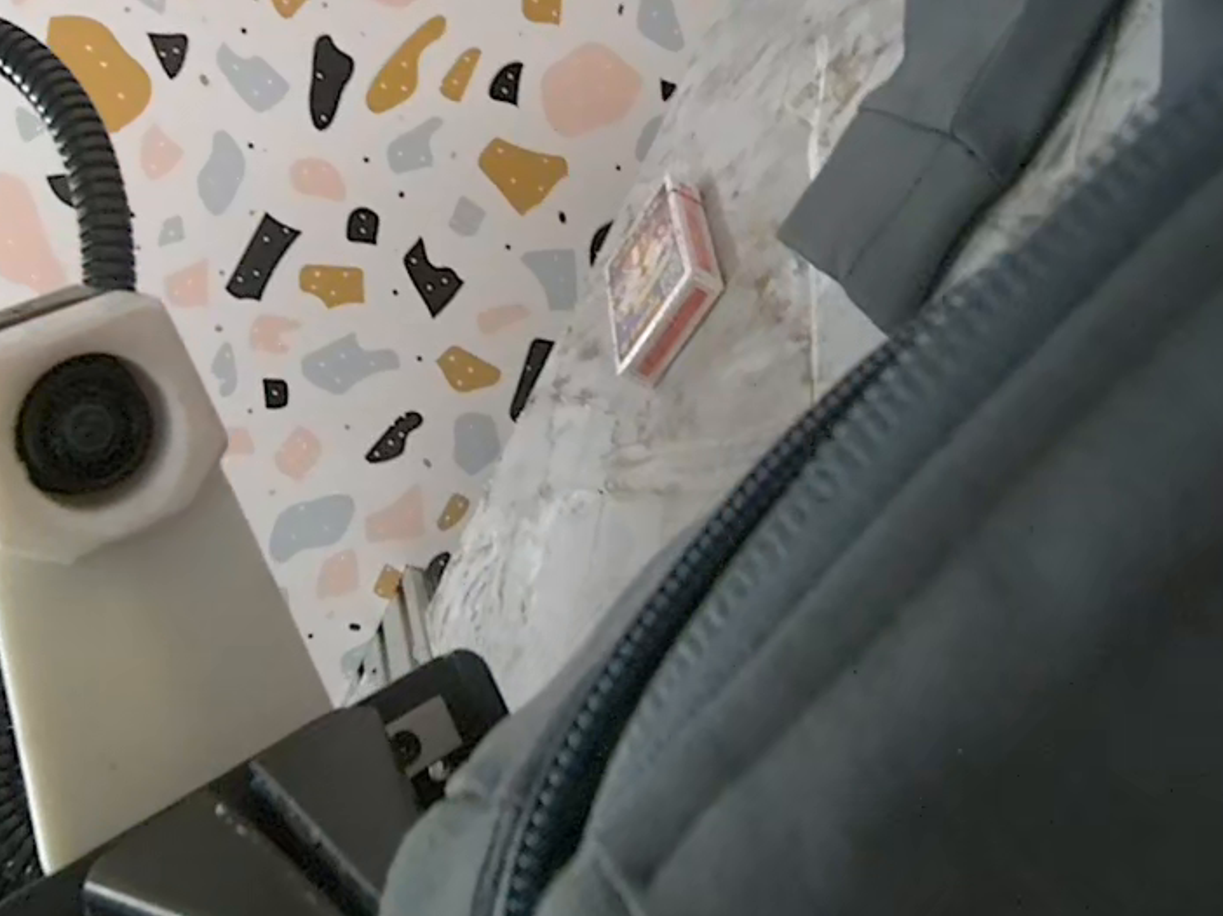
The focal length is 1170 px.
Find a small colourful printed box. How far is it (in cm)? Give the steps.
Location: (662, 267)
Edges: (613, 348), (703, 213)
Apparent size = √((703 - 613)² + (348 - 213)²) = 162 px
Actual size ≈ 7.0 cm
Depth = focal length × actual size / apparent size = 1170 × 7.0 / 162 = 50.6 cm
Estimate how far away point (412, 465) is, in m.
0.761
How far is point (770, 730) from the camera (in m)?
0.074
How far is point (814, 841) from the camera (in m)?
0.073
